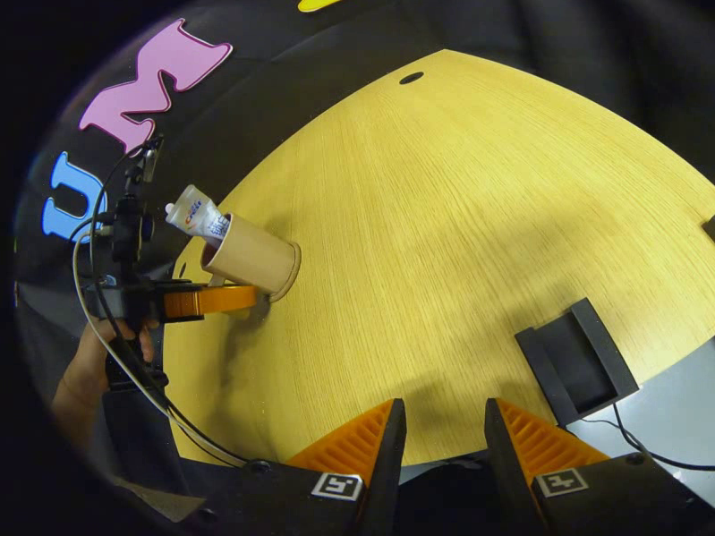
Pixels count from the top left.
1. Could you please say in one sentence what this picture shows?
A wide-angle view from a gripper shows a wooden table with a tan cup holding a white tube, a black open box, and another gripper with orange fingers held near the cup.
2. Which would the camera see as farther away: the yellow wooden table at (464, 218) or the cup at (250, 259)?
the cup
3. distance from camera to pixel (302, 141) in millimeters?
about 581 mm
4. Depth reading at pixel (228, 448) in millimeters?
about 332 mm
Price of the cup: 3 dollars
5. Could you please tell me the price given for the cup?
3 dollars
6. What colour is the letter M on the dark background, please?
Pink
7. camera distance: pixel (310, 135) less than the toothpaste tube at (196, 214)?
nope
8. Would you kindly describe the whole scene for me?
A light yellow wooden table fills most of the view, with a tan cup containing a white tube on the left and a black open box on the right. A hand is holding a gripper with orange fingers by the cup, and another gripper's orange and black jaws are at the bottom edge. Behind the table is a dark surface with colourful letters on it.
